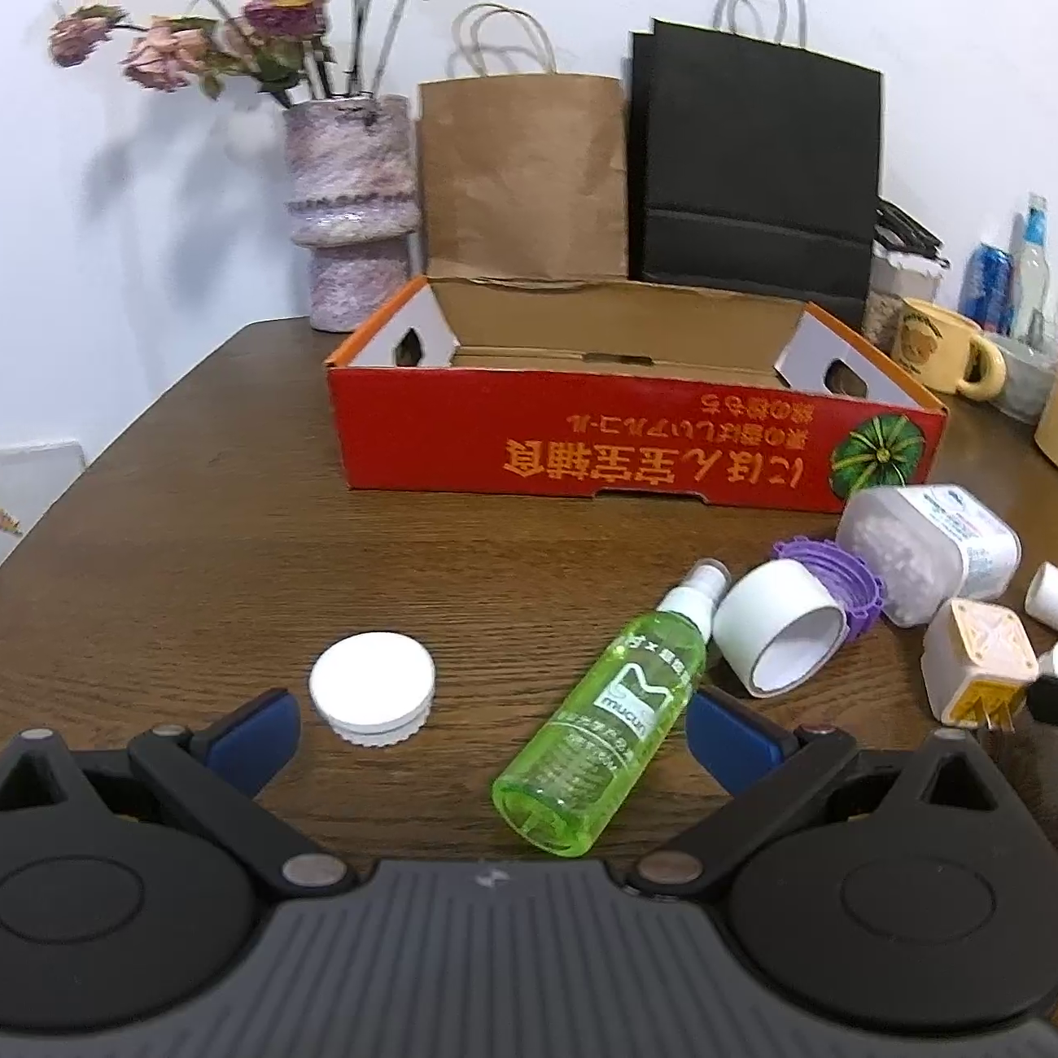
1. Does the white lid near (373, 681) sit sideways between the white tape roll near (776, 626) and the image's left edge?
Yes.
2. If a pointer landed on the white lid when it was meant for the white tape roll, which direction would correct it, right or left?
Right.
